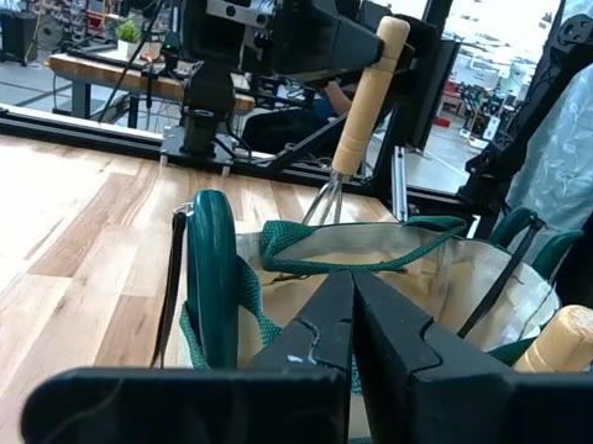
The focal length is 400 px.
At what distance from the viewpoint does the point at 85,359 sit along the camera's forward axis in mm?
310

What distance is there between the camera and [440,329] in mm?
69

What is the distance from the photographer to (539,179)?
7.352ft

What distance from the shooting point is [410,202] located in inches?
35.86

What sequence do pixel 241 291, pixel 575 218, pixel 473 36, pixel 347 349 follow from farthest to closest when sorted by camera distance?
1. pixel 473 36
2. pixel 575 218
3. pixel 241 291
4. pixel 347 349

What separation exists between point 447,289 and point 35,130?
750mm

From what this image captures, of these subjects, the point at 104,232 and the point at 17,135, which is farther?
the point at 17,135

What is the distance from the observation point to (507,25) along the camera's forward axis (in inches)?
119.58

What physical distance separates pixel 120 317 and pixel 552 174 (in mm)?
2420

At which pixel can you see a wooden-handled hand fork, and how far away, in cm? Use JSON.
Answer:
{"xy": [358, 100], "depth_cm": 23.7}

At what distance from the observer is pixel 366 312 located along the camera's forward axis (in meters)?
0.082

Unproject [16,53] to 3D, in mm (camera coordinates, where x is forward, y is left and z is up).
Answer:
(4559, 3092, 1868)

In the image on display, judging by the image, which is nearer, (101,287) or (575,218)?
(101,287)

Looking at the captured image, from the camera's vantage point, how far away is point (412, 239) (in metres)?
0.261

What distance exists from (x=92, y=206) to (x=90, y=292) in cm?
19.7

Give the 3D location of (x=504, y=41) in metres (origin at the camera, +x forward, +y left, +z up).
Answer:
(3.091, -1.658, 1.439)

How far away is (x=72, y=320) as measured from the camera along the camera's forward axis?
0.345 m

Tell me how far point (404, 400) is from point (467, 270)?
219 mm
